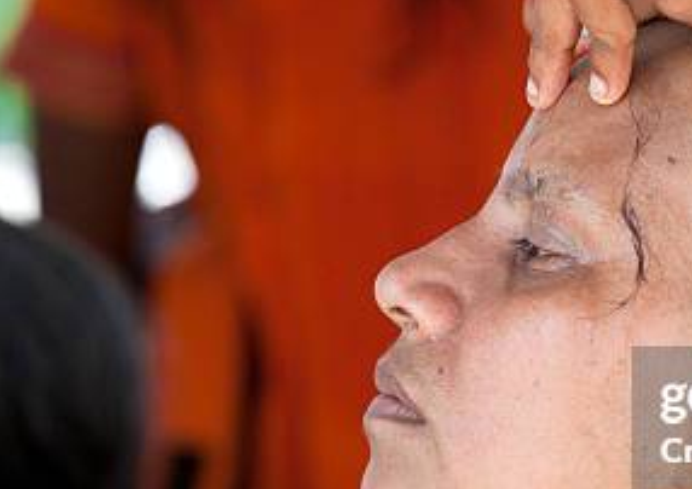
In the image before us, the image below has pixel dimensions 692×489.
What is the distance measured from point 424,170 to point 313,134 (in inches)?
5.3

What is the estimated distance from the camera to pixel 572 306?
141 centimetres

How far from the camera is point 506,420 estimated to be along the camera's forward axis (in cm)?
141

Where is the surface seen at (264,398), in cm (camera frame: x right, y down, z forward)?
(-9, 17, 249)

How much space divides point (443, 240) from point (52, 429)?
934mm

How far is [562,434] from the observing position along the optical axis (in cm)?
141

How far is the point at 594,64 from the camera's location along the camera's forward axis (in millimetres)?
1432

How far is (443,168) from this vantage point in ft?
7.40

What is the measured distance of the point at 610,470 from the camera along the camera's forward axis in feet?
4.63

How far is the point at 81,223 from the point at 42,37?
0.26 m

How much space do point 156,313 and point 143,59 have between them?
33cm

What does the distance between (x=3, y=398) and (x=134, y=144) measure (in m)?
0.49

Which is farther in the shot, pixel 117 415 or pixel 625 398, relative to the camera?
pixel 117 415

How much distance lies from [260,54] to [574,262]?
0.95 meters

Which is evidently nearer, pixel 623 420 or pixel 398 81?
pixel 623 420

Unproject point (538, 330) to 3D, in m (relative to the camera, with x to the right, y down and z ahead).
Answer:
(0.12, 0.05, 1.42)

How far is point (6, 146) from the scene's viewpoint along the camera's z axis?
4.25m

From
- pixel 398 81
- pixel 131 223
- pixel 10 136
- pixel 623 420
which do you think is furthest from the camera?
pixel 10 136

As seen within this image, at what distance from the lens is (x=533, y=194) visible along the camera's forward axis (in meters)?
1.47

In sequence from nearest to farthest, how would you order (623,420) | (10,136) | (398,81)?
(623,420) → (398,81) → (10,136)

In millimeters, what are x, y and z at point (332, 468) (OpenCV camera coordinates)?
(-14, 239, 2386)

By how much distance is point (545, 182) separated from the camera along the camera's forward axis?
4.80 ft

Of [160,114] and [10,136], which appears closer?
[160,114]
